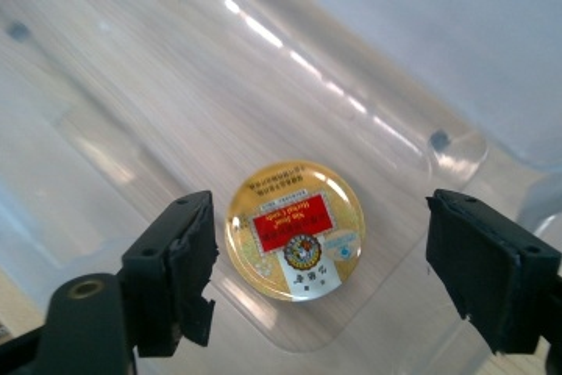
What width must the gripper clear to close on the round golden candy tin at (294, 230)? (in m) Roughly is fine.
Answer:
0.07 m, roughly.
